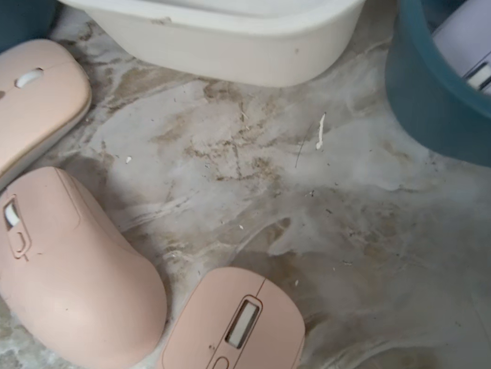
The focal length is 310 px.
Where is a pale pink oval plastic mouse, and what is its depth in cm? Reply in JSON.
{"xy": [78, 285], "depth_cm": 14.3}
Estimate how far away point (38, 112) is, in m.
0.17
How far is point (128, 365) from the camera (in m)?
0.16
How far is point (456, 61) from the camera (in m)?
0.14
